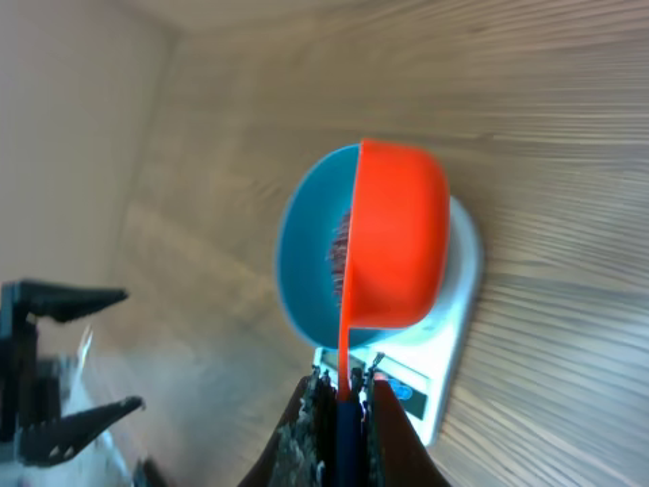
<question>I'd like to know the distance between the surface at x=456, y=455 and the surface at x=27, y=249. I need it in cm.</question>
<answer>Around 93.1 cm</answer>
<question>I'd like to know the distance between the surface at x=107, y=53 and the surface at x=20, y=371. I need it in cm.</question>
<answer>Around 72.6 cm</answer>
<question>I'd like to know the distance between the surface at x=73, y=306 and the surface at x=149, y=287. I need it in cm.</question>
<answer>Around 46.4 cm</answer>
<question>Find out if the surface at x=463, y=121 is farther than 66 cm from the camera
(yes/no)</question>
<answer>No</answer>
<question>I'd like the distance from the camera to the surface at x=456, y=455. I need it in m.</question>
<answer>Around 0.357 m</answer>
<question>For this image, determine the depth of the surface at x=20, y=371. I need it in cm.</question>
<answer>Around 35.9 cm</answer>
